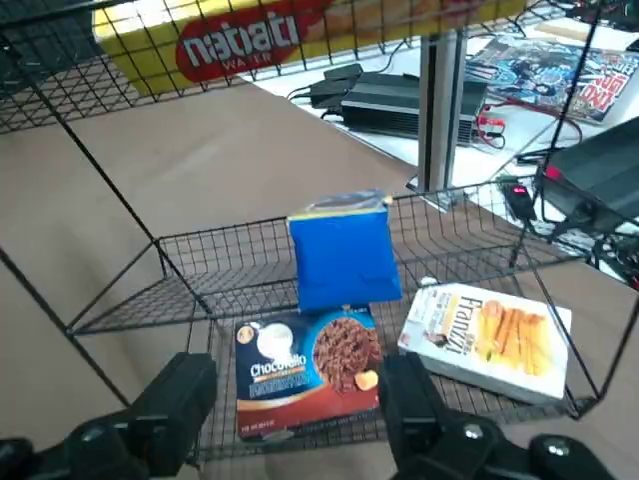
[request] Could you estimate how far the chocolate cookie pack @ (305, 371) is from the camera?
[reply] 395 millimeters
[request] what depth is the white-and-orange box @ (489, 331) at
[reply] 401 millimeters
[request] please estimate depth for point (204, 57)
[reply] 182 millimeters
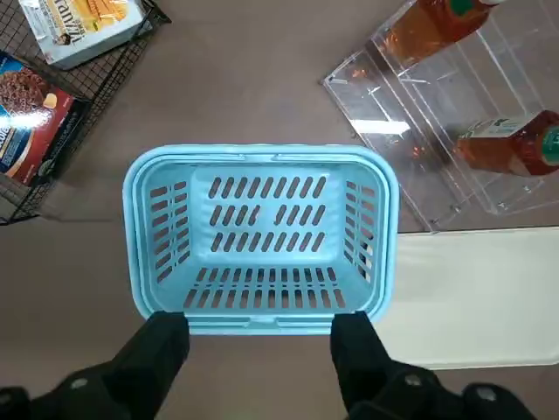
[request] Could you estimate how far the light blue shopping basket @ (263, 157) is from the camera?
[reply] 391 millimeters
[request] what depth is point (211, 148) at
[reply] 380 millimeters
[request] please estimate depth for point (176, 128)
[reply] 550 millimeters
